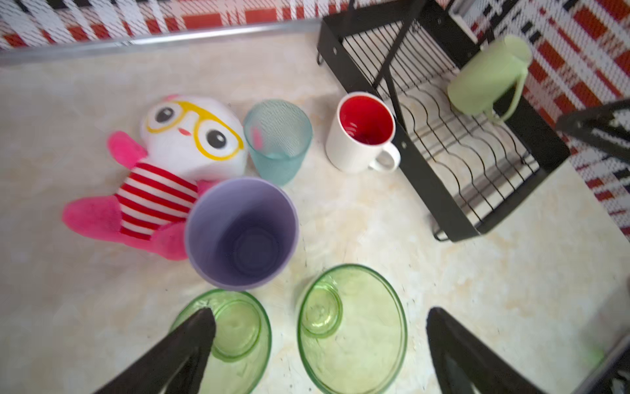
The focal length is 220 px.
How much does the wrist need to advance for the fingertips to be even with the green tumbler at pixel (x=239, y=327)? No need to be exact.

11 cm or so.

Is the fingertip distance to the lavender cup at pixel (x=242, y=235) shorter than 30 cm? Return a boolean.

true

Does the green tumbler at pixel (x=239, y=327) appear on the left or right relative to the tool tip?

Hmm, left.

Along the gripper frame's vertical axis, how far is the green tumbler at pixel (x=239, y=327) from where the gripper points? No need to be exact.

Move 16 cm down.

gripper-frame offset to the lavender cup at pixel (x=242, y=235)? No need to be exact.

Shift 10 cm left, 9 cm down and 18 cm forward.

